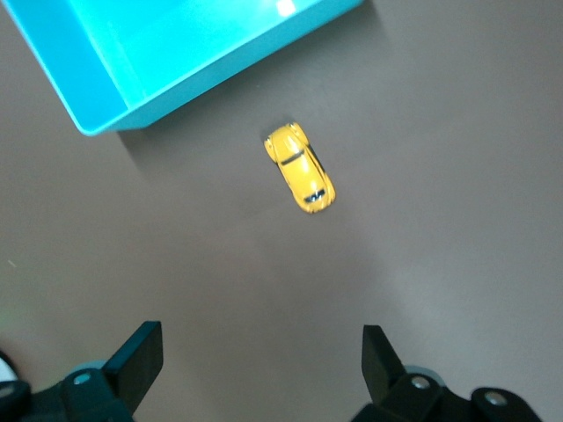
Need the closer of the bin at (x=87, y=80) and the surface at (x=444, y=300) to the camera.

bin at (x=87, y=80)

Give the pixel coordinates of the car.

(x=302, y=166)

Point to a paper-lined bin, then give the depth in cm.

not in frame

